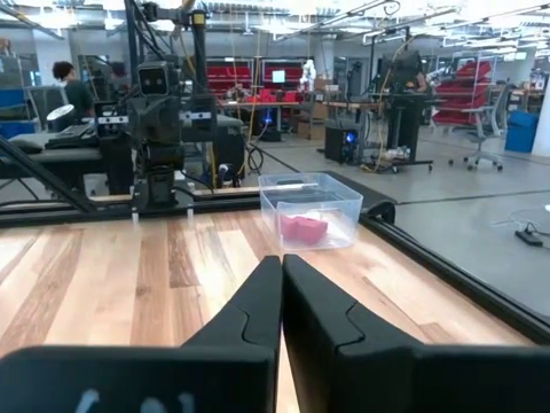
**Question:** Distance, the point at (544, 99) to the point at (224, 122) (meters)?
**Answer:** Around 5.400 meters.

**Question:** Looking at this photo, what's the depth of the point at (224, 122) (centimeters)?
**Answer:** Estimated at 122.1 centimeters.

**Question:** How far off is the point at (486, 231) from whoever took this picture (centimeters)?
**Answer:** That's 301.2 centimeters.

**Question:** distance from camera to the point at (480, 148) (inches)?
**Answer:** The point at (480, 148) sits about 210.1 inches away.

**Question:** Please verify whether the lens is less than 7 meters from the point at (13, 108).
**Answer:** yes

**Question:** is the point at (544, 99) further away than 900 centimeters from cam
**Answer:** no

